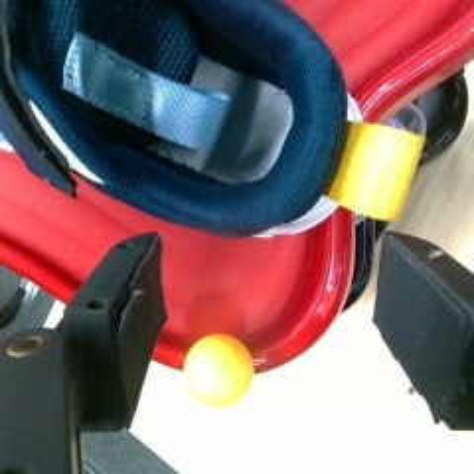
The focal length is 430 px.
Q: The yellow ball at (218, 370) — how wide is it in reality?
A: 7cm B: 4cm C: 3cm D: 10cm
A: C
